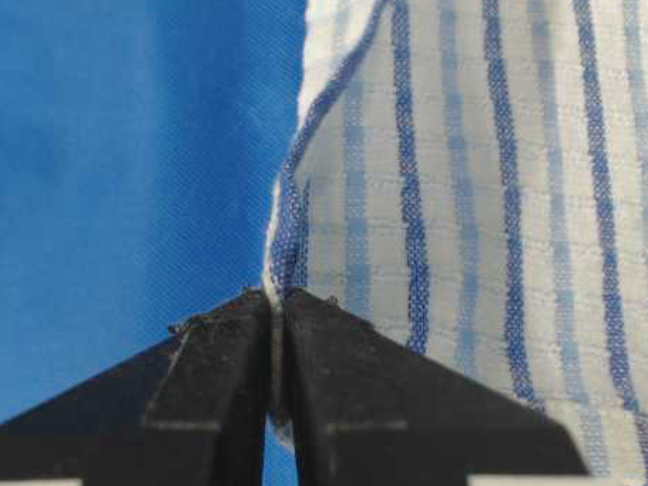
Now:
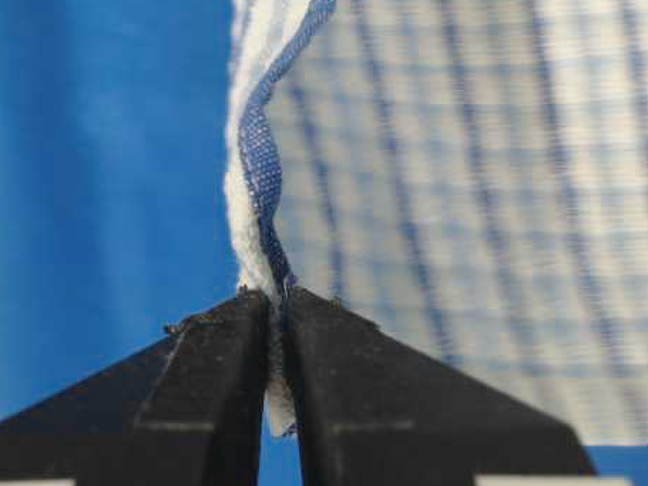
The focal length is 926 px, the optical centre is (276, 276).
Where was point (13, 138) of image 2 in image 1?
[166, 121]
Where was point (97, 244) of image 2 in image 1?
[243, 234]
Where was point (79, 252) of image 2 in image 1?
[224, 242]
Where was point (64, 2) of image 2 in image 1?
out of view
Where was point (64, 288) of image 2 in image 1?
[206, 277]
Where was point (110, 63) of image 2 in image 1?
[271, 50]
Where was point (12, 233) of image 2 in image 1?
[157, 217]
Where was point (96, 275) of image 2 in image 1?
[239, 267]
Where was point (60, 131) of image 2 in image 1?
[215, 116]
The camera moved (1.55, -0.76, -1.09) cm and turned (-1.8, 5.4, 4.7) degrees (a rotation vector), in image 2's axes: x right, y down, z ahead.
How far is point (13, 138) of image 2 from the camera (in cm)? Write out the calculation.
In image 1: (166, 121)
Lens distortion: small
Without the rotation = (166, 121) rotated by (1.8, -5.4, -4.7) degrees = (62, 102)
Shift in x = 62 − 13 = 49 px
Pixels from centre = 62 − 276 = -214 px
Depth = (focal length × move right − pixels from centre × move ahead) ÷ shift = (926 × 1.55 − (-214) × (-1.09)) ÷ 49 = (1435.3 − 233.26) ÷ 49 = 1202.04 ÷ 49 = 24.5 cm
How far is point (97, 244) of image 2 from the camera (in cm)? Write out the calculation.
In image 1: (243, 234)
Lens distortion: small
Without the rotation = (243, 234) rotated by (1.8, -5.4, -4.7) degrees = (150, 211)
Shift in x = 150 − 97 = 53 px
Pixels from centre = 150 − 276 = -126 px
Depth = (focal length × move right − pixels from centre × move ahead) ÷ shift = (926 × 1.55 − (-126) × (-1.09)) ÷ 53 = (1435.3 − 137.34) ÷ 53 = 1297.96 ÷ 53 = 24.5 cm
